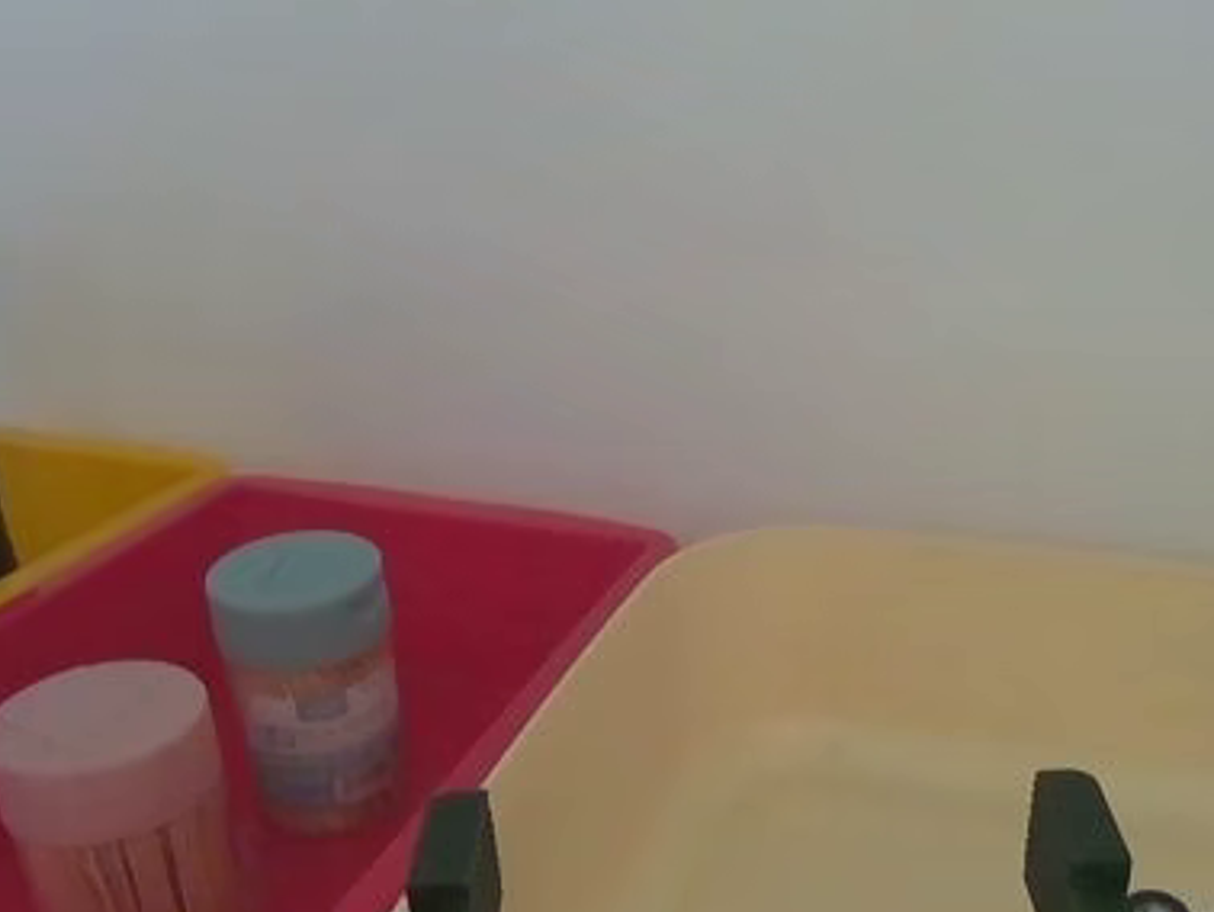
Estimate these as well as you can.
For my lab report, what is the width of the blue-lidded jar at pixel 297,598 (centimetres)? Approximately 4.3 cm.
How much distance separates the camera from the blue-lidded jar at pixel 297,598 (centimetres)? Approximately 34.6 cm.
